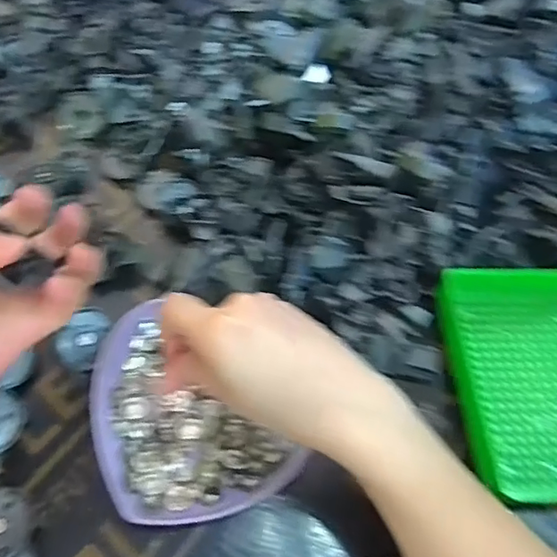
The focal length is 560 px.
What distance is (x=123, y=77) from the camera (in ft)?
1.567

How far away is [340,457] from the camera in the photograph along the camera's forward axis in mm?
315

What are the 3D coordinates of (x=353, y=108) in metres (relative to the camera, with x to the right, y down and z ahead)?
(0.060, -0.144, 0.463)

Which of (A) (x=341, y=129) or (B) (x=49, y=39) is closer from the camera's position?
(A) (x=341, y=129)

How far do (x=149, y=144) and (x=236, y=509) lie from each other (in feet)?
0.946

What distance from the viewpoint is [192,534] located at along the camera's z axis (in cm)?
36.8

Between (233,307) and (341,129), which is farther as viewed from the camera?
(341,129)

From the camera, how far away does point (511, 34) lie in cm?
47.8

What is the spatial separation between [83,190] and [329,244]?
8.62 inches

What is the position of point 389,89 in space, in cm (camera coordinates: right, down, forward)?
(8.7, -15.5, 44.8)

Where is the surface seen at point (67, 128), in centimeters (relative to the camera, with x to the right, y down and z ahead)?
(-19.3, -13.7, 47.4)

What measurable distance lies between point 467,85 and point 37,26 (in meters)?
0.403

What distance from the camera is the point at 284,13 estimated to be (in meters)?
0.494

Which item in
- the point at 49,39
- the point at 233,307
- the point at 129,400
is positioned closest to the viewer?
the point at 233,307

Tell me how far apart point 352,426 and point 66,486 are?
0.196 m

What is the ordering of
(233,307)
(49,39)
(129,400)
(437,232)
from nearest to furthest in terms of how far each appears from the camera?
(233,307), (129,400), (437,232), (49,39)

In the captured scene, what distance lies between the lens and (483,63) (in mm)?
451

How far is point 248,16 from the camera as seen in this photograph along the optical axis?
50.3cm

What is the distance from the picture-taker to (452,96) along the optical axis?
0.452m

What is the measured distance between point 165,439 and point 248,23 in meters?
0.368

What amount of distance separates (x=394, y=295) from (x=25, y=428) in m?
0.276

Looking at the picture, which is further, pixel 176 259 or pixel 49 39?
pixel 49 39

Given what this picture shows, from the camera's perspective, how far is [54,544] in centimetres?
36.3
